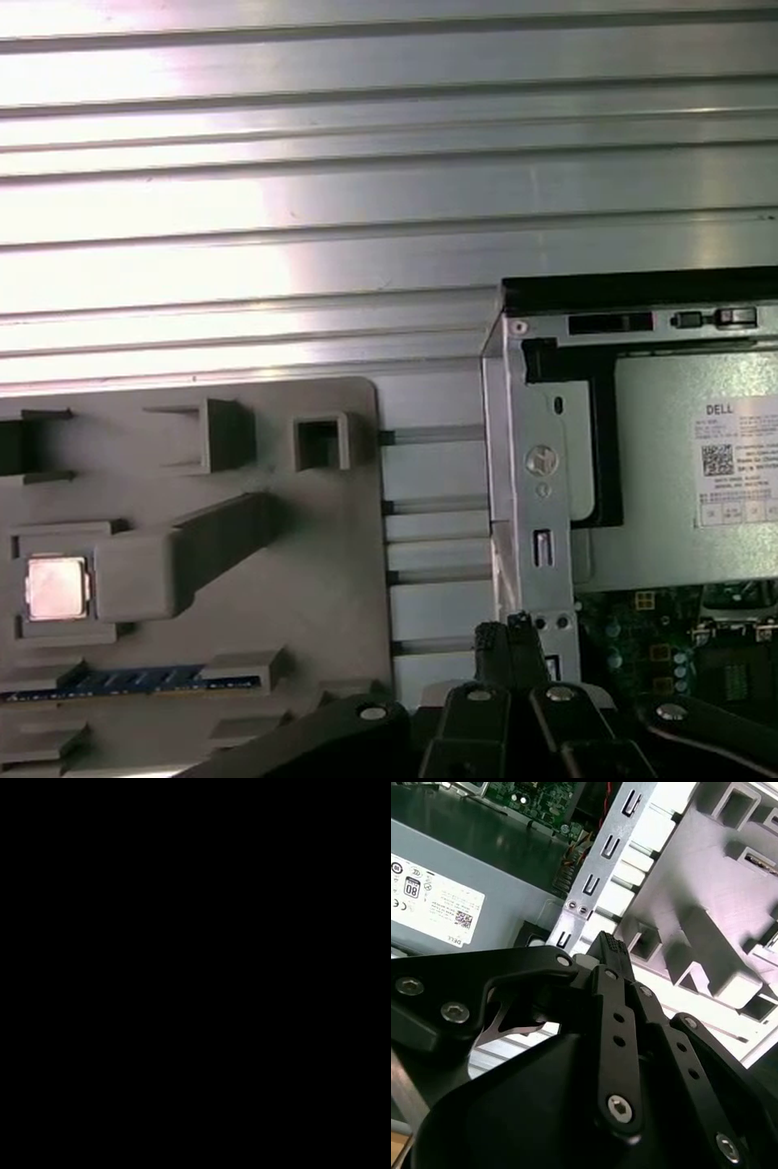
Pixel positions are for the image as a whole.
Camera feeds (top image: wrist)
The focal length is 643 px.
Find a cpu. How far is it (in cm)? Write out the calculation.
Position in the image: (58, 589)
Edge pixels: (58, 554), (58, 619)
Size in the image = 619 - 554 = 65 px
Real size ≈ 3.5 cm
Distance from the camera = focal length · real size / size in the image = 643 · 3.5 / 65 = 34.6 cm
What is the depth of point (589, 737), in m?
0.095
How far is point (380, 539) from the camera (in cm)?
36.0
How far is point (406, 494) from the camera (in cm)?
36.6
